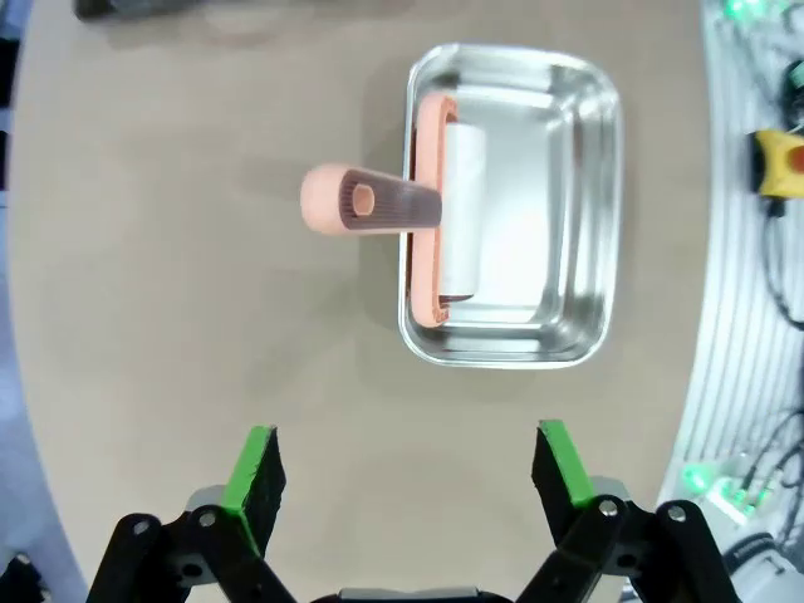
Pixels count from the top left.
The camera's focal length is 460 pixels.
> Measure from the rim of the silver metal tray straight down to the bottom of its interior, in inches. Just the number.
2.3
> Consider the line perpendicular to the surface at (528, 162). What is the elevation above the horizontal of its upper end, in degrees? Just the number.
90
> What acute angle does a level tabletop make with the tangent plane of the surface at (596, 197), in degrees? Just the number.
87
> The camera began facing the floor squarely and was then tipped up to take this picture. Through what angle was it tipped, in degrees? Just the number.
10
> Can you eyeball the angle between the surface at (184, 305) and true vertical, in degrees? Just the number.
90
